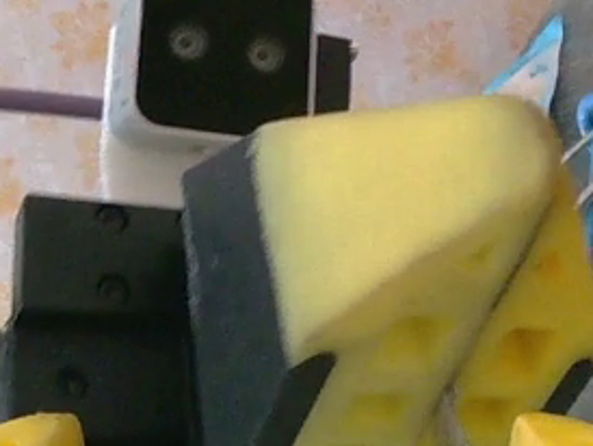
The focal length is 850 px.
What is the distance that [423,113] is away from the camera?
0.107 metres

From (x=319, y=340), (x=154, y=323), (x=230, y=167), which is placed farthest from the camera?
(x=154, y=323)

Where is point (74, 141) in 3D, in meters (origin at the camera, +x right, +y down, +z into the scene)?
(-0.175, -0.065, 0.665)

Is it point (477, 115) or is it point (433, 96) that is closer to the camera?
point (477, 115)

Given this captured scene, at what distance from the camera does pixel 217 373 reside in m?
0.123

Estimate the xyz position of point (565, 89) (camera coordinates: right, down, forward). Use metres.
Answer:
(0.176, -0.087, 0.548)

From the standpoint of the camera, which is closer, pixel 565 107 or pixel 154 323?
pixel 154 323

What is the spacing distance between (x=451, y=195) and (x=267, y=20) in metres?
0.101

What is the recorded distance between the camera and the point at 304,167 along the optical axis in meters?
0.111

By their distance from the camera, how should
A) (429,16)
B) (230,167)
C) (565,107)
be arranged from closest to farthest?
1. (230,167)
2. (565,107)
3. (429,16)

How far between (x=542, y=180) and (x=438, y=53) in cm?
62.8

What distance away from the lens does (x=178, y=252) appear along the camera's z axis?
165 mm

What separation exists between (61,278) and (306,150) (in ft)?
0.202

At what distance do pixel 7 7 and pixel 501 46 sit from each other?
1.327 ft

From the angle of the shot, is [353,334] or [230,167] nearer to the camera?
[353,334]

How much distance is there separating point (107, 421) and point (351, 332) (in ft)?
0.204

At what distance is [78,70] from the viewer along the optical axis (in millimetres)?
654

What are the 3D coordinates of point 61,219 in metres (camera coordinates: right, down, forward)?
(-0.043, -0.001, 0.157)

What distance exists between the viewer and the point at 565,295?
11.2 centimetres

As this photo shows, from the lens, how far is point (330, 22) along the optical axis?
2.238 feet

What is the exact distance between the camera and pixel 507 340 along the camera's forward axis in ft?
0.385

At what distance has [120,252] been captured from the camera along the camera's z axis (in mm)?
159

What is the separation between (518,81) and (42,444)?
55.0 cm
